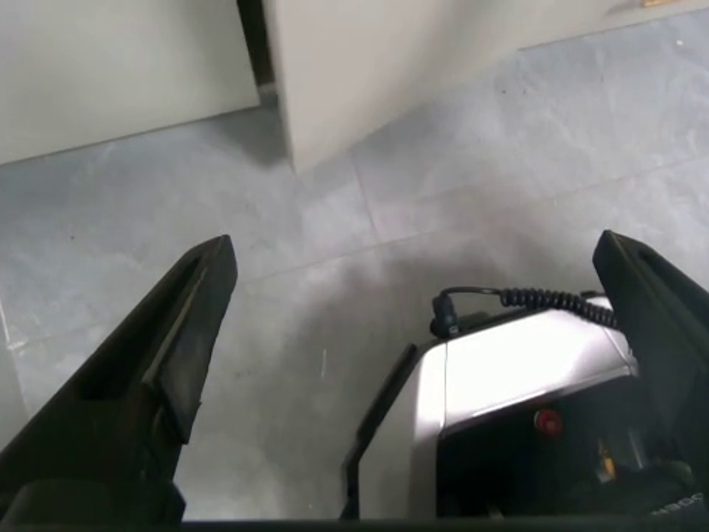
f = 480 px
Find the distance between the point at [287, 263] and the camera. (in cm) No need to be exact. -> Approximately 77 centimetres.
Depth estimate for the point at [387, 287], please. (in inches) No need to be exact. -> Approximately 30 inches.
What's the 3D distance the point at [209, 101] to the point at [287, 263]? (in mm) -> Approximately 257 millimetres.
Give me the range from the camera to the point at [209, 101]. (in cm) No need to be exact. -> Approximately 63 centimetres.
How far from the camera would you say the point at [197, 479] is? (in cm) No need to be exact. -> Approximately 71 centimetres.
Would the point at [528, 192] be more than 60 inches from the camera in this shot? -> No.
